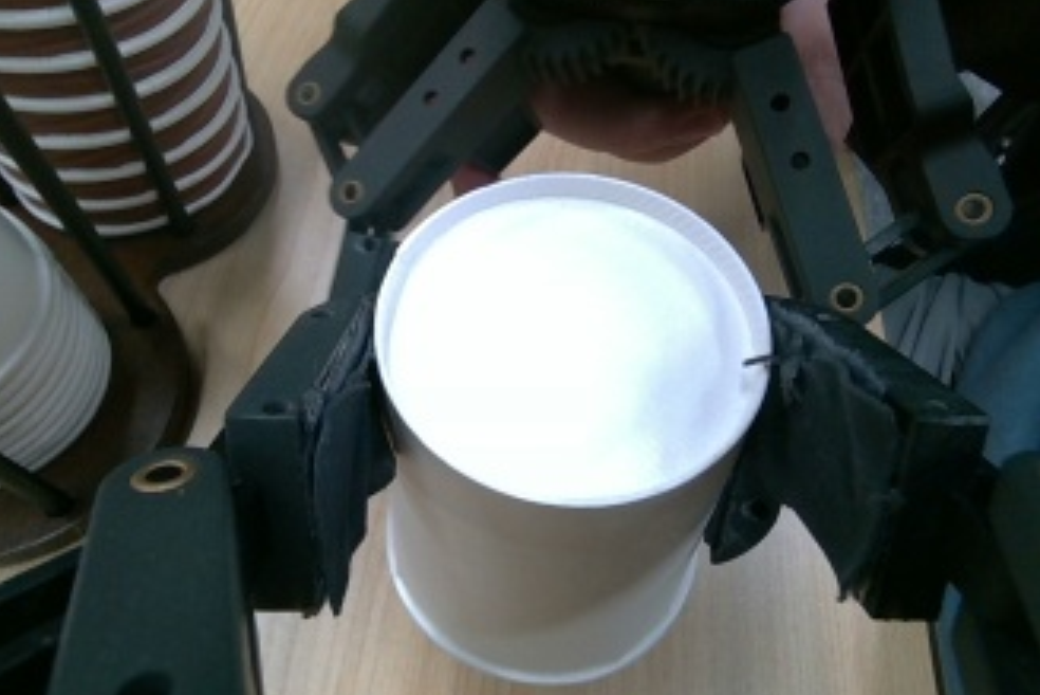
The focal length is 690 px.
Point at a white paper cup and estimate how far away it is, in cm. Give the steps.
Position in the image: (575, 318)
Opposite edges: (397, 438), (751, 417)
Apparent size = sqrt((751 - 397)**2 + (438 - 417)**2) = 355 px
Actual size ~ 4.5 cm
Distance = focal length * actual size / apparent size = 690 * 4.5 / 355 = 8.7 cm
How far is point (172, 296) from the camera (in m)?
0.250
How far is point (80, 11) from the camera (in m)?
0.167
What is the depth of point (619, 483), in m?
0.082
